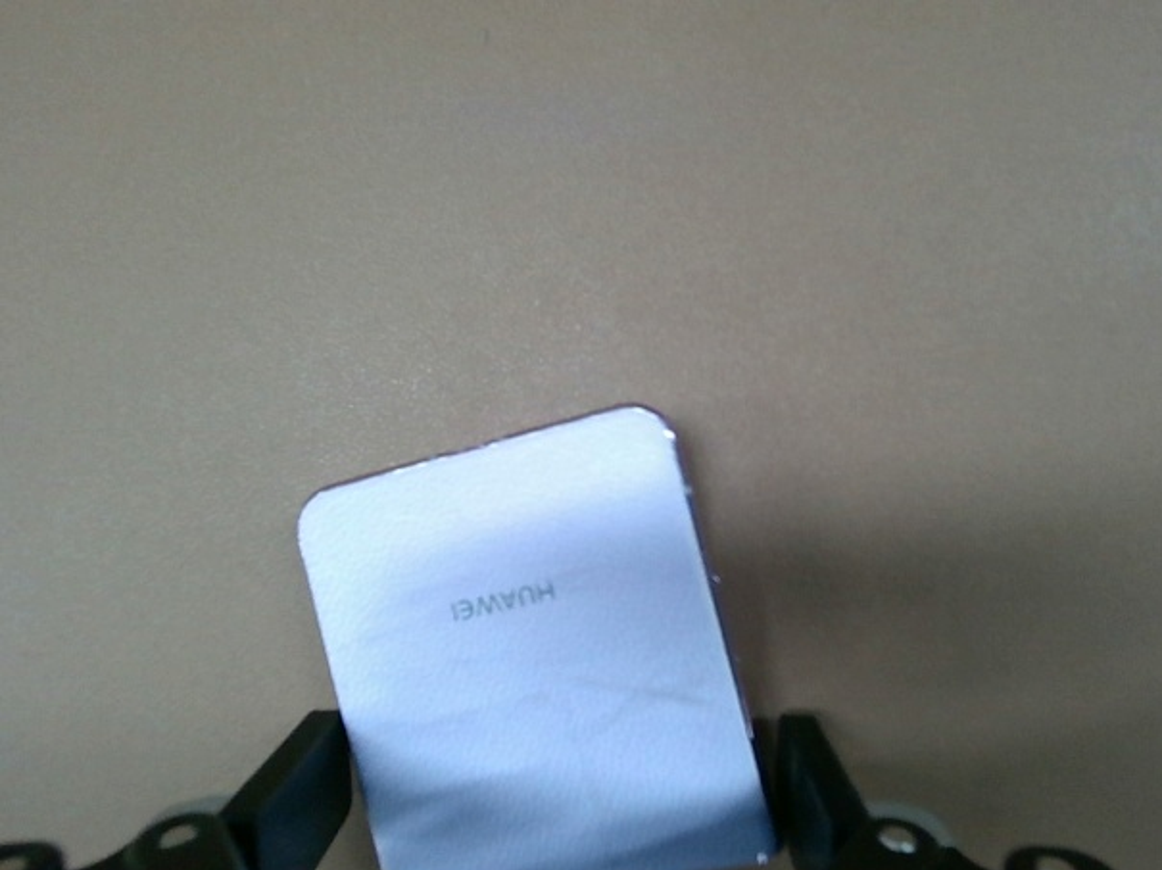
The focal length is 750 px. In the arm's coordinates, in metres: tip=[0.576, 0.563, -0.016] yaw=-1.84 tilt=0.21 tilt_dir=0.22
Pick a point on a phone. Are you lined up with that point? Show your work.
Phone: pixel (529, 653)
Spot straight below the gripper: (570, 734)
Gap right in the picture: about -0.003 m
Gap up in the picture: about 0.023 m
Picture right, in the arm's axes = (cos(yaw), sin(yaw)) = (cos(-1.84), sin(-1.84)) = (-0.266, -0.964)
Picture up, in the arm's axes = (-sin(yaw), cos(yaw)) = (0.964, -0.266)
Move = gap right * picture right + gap up * picture up = -0.003 * (-0.266, -0.964) + 0.023 * (0.964, -0.266) = (0.023, -0.003) m
New position = tip + move = (0.576, 0.563) + (0.023, -0.003) = (0.599, 0.560) m
Distance to move = sqrt(0.023^2 + (-0.003)^2) = 0.023 m
Lined up (within 0.02 m)? 0.023 >= 0.02, so no
